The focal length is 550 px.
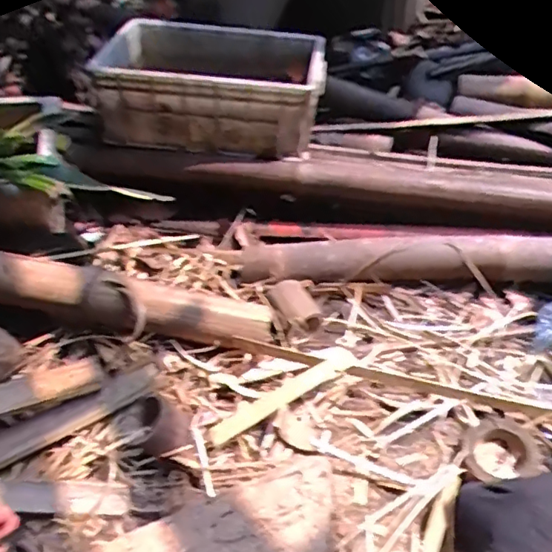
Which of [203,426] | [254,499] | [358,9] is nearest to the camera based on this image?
[254,499]

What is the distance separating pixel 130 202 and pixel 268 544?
2.301 feet

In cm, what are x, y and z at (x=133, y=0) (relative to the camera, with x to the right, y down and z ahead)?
(-35.1, -68.0, 134.5)

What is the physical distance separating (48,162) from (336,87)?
60.7 cm

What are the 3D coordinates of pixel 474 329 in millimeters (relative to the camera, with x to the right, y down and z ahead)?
(307, 82, 843)

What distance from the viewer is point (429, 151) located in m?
1.066

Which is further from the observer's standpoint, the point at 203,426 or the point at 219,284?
the point at 219,284

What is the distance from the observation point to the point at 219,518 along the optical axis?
1.979ft

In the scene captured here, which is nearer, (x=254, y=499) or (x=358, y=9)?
(x=254, y=499)

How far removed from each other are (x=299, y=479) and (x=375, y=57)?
3.247 ft

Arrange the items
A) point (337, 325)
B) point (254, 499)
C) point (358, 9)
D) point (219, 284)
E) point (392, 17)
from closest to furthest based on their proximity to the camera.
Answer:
1. point (254, 499)
2. point (337, 325)
3. point (219, 284)
4. point (392, 17)
5. point (358, 9)

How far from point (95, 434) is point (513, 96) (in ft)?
3.454

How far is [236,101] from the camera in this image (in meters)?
0.969

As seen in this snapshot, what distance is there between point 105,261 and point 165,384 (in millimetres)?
339

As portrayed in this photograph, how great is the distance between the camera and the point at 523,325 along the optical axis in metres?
0.829

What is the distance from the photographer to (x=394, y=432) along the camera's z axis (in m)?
0.724

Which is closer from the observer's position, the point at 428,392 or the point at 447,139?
the point at 428,392

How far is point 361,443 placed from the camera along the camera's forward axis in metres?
0.734

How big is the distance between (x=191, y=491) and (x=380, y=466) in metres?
0.245

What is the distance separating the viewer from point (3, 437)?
2.389ft

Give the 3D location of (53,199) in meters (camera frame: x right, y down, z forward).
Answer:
(-0.365, -0.126, 0.896)

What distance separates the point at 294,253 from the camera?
0.931 m

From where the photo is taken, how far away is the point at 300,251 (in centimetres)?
93.5
